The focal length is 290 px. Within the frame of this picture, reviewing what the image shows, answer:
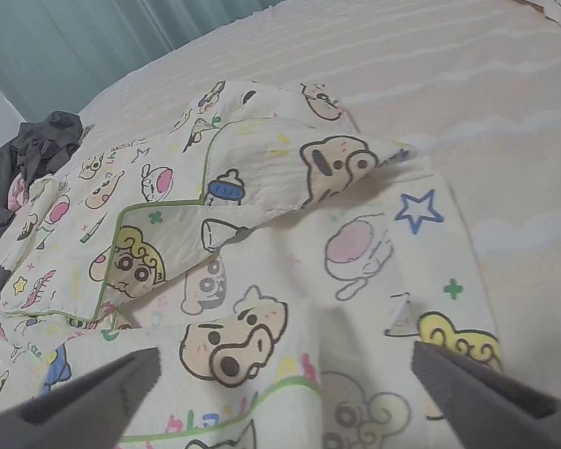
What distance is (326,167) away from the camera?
139mm

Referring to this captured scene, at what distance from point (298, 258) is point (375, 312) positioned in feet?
0.160

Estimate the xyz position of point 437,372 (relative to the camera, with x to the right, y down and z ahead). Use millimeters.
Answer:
(47, 45, 75)

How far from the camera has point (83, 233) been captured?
0.891 feet

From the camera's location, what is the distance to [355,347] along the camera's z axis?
111 mm

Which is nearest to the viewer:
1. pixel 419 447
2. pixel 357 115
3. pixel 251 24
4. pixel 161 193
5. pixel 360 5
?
pixel 419 447

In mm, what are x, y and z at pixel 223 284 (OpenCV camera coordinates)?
(-32, 33, 158)

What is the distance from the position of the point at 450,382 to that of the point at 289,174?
11.1cm

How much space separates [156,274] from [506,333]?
17.8cm

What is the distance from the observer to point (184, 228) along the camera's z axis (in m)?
0.158

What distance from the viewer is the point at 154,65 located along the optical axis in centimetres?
98.6

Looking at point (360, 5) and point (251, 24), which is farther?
point (251, 24)

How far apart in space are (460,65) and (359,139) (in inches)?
6.42

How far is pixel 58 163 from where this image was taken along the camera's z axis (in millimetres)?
556

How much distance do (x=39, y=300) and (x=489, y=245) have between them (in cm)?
33.6

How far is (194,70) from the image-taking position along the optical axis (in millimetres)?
576

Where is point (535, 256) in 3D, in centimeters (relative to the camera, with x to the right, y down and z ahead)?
(11.0, 1.5, 9.8)

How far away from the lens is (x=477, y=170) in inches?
5.38

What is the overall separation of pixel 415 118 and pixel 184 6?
1.557m

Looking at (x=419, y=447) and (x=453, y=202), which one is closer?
(x=419, y=447)

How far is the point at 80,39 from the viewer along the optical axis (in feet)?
4.361

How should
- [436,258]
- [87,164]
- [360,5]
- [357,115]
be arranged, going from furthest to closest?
[360,5], [87,164], [357,115], [436,258]

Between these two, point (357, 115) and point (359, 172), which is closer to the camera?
point (359, 172)
